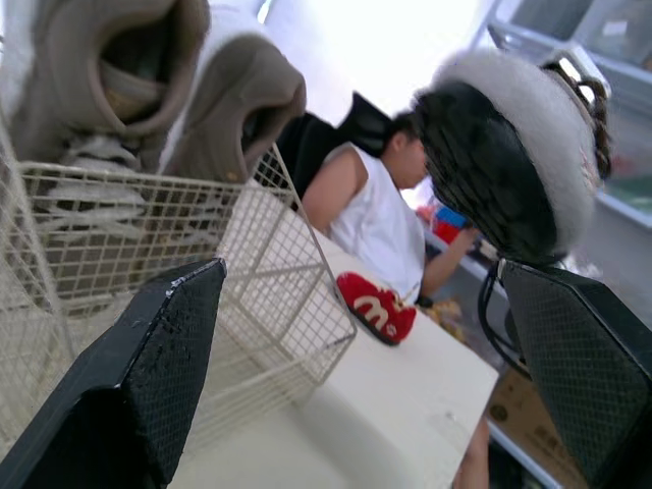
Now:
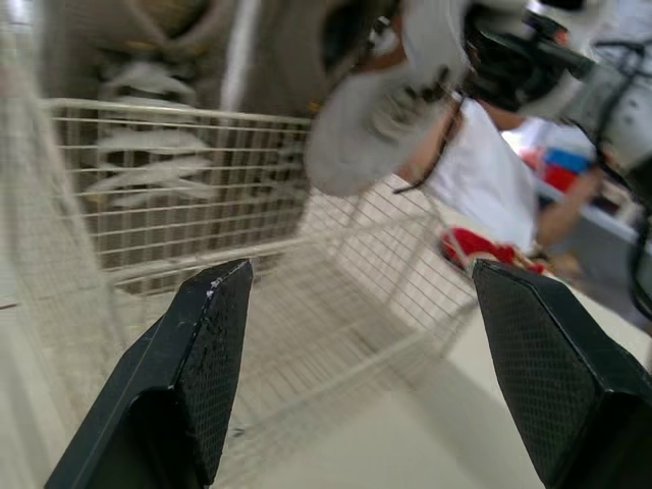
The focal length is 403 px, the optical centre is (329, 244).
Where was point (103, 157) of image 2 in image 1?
[55, 204]
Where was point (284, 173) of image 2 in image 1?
[203, 223]
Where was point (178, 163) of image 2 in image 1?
[117, 211]
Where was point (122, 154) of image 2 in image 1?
[72, 203]
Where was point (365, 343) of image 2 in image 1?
[260, 369]
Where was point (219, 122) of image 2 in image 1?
[155, 183]
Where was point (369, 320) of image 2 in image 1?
[265, 349]
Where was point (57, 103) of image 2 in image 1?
[27, 165]
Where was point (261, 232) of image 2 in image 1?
hidden
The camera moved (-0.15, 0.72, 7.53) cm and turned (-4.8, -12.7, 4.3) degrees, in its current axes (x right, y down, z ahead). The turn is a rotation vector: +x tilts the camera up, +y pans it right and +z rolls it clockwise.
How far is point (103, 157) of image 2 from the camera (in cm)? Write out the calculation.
Match in image 1: (55, 204)
Lens distortion: small
Without the rotation = (55, 204) rotated by (4.8, 12.7, -4.3) degrees = (165, 191)
Shift in x = 165 - 103 = 62 px
Pixels from centre = 165 - 329 = -164 px
Depth = (focal length × move right - pixels from centre × move ahead) / shift = (403 × (-0.15) - (-164) × 7.53) / 62 = (-60.45 - (-1234.92)) / 62 = 1174.47 / 62 = 18.9 cm
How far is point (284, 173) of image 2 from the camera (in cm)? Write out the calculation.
Match in image 1: (203, 223)
Lens distortion: small
Without the rotation = (203, 223) rotated by (4.8, 12.7, -4.3) degrees = (293, 196)
Shift in y = 196 - 173 = 23 px
Pixels from centre = 196 - 244 = -48 px
Depth = (focal length × move down - pixels from centre × move ahead) / shift = (403 × 0.72 - (-48) × 7.53) / 23 = (290.16 - (-361.44)) / 23 = 651.6 / 23 = 28.3 cm
